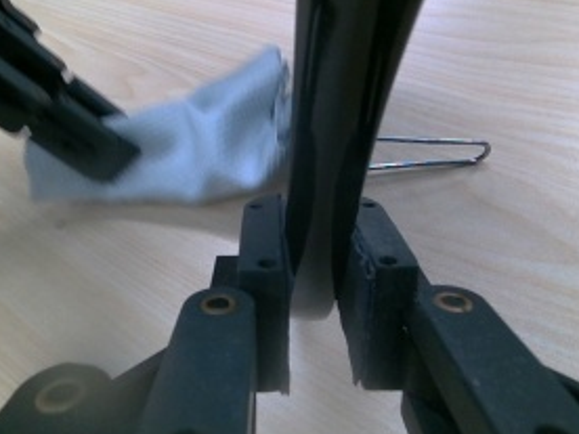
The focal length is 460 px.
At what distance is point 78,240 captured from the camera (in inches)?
8.30

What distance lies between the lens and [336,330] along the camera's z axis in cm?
16.9

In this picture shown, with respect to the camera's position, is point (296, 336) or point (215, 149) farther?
point (215, 149)

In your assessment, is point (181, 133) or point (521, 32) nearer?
point (181, 133)

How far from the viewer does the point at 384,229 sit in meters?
0.09

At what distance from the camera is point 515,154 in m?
0.20

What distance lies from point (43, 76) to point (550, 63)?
0.797ft

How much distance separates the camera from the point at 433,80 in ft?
0.79

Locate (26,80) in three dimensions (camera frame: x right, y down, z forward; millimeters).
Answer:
(-100, -52, 166)

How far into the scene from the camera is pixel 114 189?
205 mm

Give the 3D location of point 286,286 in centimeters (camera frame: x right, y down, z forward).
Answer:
(-0.1, 1.2, 7.7)

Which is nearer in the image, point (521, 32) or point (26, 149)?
point (26, 149)

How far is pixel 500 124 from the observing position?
8.47 inches

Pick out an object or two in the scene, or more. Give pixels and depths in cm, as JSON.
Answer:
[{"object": "cloth", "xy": [185, 147], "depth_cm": 19.7}]

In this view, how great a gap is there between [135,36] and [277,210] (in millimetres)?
268

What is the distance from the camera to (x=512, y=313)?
0.536 ft

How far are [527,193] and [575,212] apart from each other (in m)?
0.02

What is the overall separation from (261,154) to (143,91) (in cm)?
12.3
